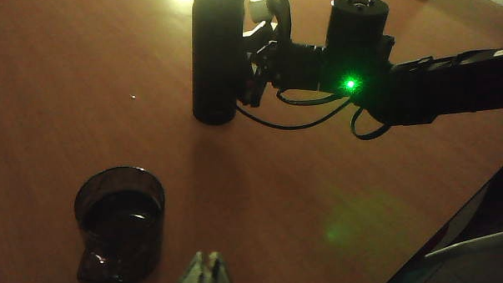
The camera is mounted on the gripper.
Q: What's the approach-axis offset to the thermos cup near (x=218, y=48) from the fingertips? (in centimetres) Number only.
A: 38.1
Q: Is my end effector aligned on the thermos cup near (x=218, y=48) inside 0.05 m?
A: No
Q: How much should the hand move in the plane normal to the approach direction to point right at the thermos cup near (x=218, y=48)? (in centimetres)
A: left 2.5 and down 7.4
